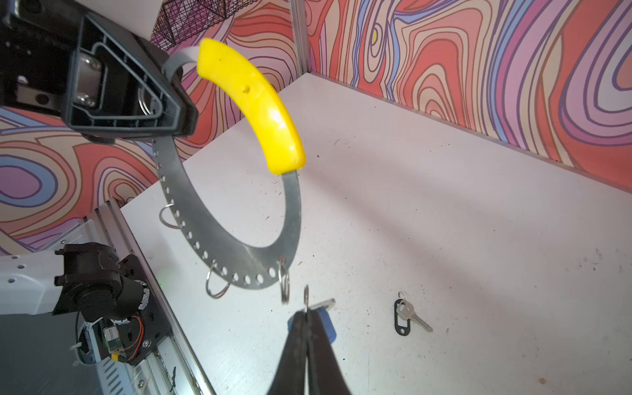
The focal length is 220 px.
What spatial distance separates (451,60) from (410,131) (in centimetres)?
16.4

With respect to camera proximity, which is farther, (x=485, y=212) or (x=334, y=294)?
(x=485, y=212)

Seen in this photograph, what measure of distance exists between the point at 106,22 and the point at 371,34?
65.2 cm

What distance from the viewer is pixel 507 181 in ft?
1.481

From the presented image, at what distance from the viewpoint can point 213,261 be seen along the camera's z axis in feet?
0.388

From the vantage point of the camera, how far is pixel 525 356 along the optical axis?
301mm

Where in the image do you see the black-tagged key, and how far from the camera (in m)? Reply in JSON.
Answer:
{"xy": [405, 316], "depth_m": 0.343}

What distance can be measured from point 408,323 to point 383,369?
7.2cm

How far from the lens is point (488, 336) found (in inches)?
12.54

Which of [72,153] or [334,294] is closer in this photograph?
[334,294]

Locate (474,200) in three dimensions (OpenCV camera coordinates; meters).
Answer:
(0.341, 0.007, 0.439)

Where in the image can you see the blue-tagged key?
(326, 325)

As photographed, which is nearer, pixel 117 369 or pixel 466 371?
pixel 466 371

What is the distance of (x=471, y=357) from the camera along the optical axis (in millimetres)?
309

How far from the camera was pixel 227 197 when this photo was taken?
1.754 feet

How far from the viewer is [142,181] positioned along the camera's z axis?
24.69 inches

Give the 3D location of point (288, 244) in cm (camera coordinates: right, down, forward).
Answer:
(-0.6, 1.9, 9.3)

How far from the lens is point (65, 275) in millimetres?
290

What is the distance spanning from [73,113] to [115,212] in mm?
546
